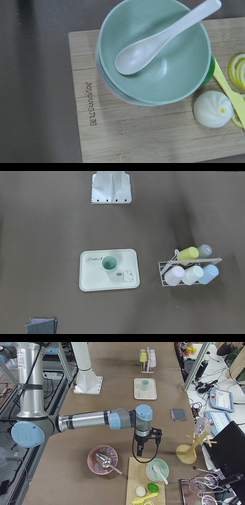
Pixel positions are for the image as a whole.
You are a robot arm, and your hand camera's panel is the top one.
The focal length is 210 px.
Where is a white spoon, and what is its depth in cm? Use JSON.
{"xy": [158, 42], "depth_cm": 27.4}
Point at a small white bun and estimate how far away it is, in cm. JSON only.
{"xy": [213, 109], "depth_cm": 32.8}
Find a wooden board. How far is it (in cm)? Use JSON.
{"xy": [136, 147], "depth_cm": 34.3}
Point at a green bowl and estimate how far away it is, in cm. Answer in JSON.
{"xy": [181, 69], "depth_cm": 28.3}
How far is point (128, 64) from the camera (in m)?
0.28
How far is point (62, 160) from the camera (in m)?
0.34
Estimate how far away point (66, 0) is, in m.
0.36
